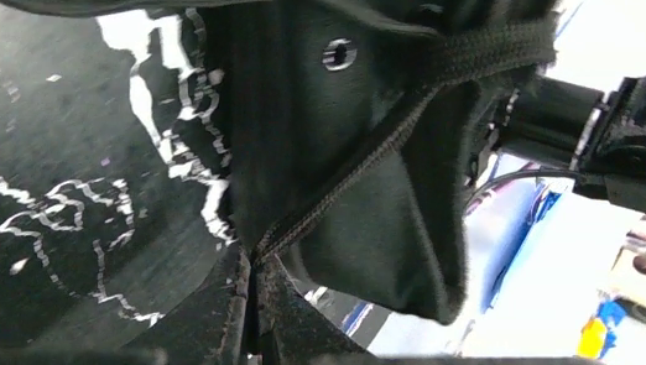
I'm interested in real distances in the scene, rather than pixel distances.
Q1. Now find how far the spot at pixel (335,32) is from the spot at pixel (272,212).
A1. 59mm.

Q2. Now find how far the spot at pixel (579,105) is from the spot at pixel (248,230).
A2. 298mm.

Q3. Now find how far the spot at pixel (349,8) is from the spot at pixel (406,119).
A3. 33mm.

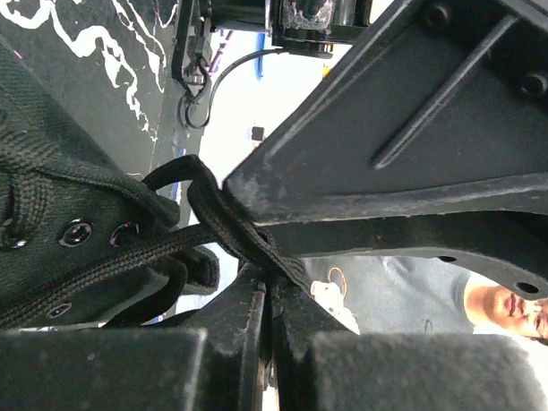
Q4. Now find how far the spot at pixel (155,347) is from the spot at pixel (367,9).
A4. 350mm.

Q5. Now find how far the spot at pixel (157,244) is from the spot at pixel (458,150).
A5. 87mm.

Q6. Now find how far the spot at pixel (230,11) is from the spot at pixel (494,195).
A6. 327mm.

